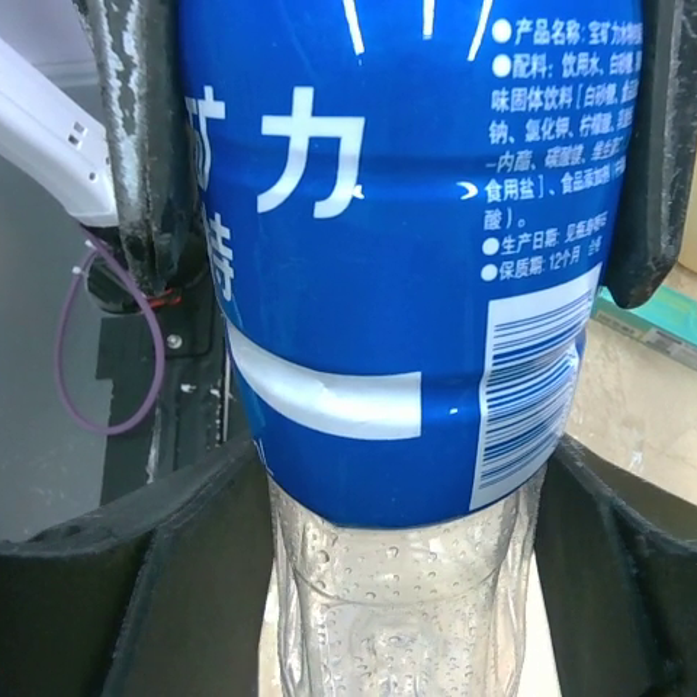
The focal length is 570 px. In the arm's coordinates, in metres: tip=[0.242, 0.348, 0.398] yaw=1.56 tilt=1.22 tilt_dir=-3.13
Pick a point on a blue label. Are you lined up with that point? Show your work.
Blue label: at (414, 160)
Spot straight below the gripper: (405, 426)
Offset right in the image ≈ 0.006 m
Offset up in the image ≈ 0.009 m
Image right, in the arm's axes = (cos(yaw), sin(yaw)) = (cos(1.56), sin(1.56)) = (0.011, 1.000)
Image up, in the arm's axes = (-sin(yaw), cos(yaw)) = (-1.000, 0.011)
Move = offset right × image right + offset up × image up = 0.006 × (0.011, 1.000) + 0.009 × (-1.000, 0.011) = (-0.009, 0.006) m
Goal = tip + move = (0.242, 0.348) + (-0.009, 0.006) = (0.233, 0.354) m
Length of the move = √((-0.009)² + 0.006²) = 0.011 m
Lined up (within 0.02 m)? 0.011 < 0.02, so yes
